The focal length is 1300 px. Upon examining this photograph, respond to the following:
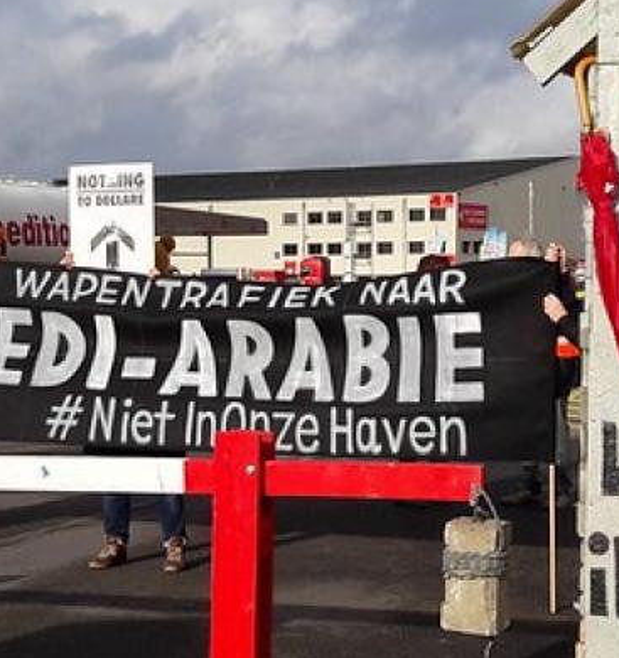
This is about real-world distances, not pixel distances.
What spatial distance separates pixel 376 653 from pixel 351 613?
81 centimetres

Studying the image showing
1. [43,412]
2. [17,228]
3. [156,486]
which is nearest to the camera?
[156,486]

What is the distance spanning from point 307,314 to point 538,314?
1016mm

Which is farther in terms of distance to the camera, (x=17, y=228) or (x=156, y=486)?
(x=17, y=228)

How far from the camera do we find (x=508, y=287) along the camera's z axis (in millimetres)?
5665

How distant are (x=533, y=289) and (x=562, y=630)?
211cm

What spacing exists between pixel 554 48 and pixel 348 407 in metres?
1.94

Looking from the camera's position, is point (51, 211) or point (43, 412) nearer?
point (43, 412)

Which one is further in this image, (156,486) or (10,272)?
(10,272)

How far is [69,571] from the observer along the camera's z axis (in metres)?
8.19

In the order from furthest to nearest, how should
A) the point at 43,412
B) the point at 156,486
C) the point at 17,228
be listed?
the point at 17,228 → the point at 43,412 → the point at 156,486

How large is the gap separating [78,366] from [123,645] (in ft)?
5.18

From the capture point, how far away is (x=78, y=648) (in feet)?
21.0

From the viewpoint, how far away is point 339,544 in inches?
360

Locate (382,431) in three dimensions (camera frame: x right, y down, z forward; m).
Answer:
(0.32, 0.45, 5.70)

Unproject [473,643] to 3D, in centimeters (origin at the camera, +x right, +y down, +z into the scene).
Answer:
(82, 158, 648)

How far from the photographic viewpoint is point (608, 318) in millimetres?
4303

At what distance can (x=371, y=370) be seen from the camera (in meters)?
5.69

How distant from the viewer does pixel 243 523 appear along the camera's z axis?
14.3ft

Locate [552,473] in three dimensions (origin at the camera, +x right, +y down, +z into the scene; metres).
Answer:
(1.30, 0.77, 6.96)

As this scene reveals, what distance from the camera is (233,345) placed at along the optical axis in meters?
5.79

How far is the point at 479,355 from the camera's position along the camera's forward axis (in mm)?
5714

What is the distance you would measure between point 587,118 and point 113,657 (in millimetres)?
3488
